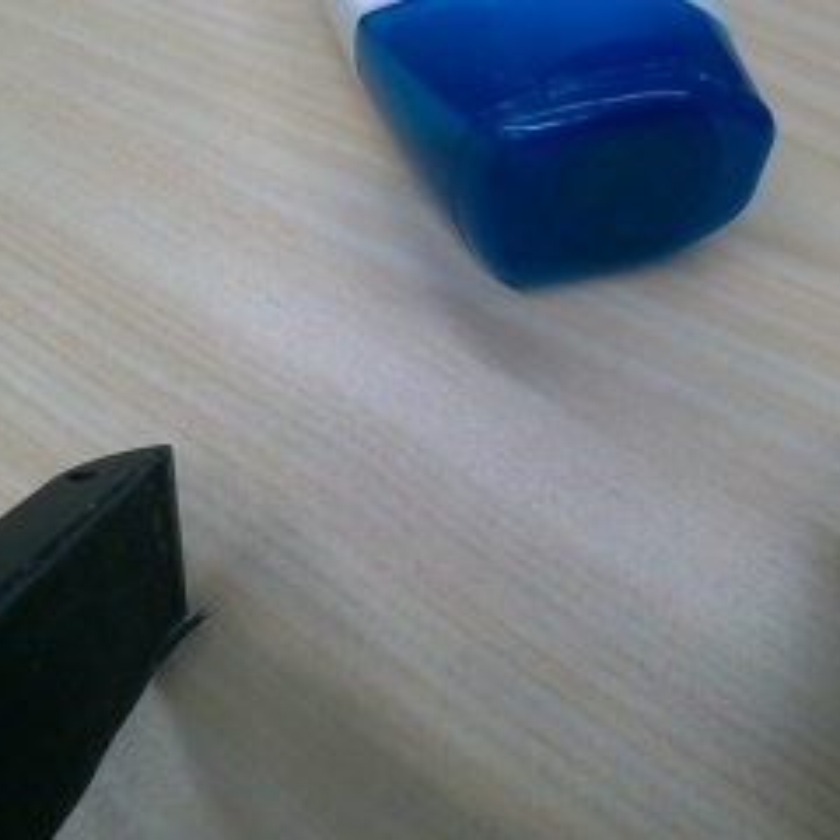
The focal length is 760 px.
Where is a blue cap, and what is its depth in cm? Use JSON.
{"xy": [568, 134], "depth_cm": 9.5}
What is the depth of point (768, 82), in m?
0.14
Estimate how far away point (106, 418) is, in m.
0.11
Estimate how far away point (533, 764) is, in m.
0.09
